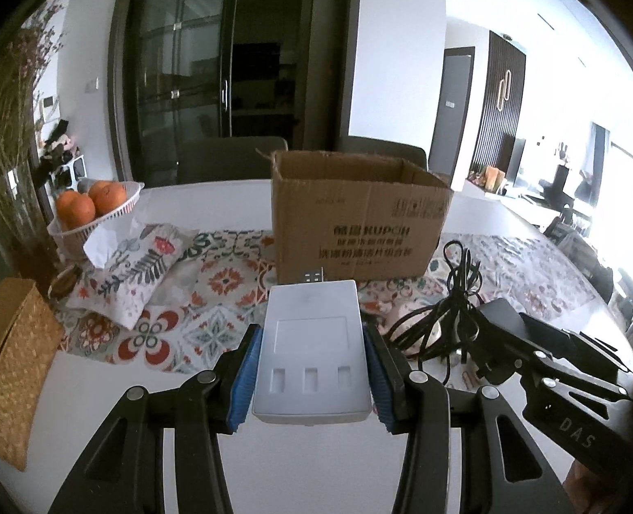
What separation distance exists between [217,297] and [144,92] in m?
1.698

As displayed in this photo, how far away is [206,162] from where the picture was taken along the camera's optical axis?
0.696 meters

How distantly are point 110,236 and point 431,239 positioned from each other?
0.446 m

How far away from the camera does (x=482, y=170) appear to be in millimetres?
2320

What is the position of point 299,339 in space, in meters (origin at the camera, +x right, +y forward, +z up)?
(-0.007, 0.108, -0.037)

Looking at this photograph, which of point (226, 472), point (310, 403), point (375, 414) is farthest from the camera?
point (375, 414)

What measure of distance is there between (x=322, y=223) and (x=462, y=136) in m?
3.123

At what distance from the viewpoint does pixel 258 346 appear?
10.2cm

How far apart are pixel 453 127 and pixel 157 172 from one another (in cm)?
355.9

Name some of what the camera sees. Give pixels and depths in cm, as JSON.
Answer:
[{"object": "white charger", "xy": [313, 352], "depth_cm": 10.3}, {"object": "desk", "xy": [109, 376], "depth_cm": 19.2}, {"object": "open cardboard box", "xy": [354, 217], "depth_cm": 28.8}]

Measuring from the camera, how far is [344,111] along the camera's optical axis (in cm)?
131.0

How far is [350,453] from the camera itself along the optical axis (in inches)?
6.79

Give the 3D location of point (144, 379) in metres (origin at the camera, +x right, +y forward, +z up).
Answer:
(-0.188, 0.203, -0.133)

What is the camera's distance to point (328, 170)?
1.213 ft

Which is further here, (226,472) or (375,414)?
(375,414)

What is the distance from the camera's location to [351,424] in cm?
19.6

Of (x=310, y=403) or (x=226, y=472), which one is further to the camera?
(x=226, y=472)

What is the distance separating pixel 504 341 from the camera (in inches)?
4.14
